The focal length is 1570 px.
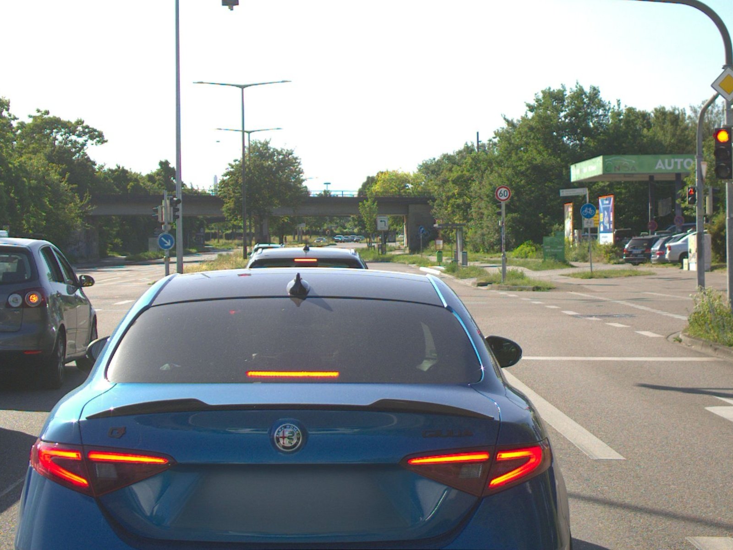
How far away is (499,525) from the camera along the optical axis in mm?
4600

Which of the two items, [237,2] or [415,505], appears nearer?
[415,505]

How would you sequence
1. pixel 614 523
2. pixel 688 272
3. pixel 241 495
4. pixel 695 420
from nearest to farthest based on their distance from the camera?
pixel 241 495, pixel 614 523, pixel 695 420, pixel 688 272

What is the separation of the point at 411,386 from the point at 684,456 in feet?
23.5

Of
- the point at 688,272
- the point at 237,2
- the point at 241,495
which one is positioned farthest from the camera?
the point at 688,272

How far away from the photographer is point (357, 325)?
5166 millimetres

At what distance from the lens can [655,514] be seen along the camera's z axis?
905 centimetres

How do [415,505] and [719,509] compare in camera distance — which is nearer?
[415,505]

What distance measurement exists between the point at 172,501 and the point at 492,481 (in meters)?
0.96

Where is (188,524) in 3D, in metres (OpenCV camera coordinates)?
(-0.52, 0.72, 4.58)

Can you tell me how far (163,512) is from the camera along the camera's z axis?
15.1 feet

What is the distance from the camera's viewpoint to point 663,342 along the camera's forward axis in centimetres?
2456

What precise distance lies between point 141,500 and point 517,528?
3.65ft

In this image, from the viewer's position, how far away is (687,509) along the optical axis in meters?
9.24

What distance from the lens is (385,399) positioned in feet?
16.0

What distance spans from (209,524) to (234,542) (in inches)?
3.6

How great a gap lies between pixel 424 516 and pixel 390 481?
0.57 feet

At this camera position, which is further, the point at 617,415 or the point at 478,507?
the point at 617,415

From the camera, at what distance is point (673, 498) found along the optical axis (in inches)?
383

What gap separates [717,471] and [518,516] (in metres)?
6.56

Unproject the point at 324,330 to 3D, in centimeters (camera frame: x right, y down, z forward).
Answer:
(-13, 18, 502)

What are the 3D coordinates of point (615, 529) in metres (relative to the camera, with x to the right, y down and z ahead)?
(1.35, 1.37, 8.52)

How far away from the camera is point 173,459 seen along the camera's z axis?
457 centimetres
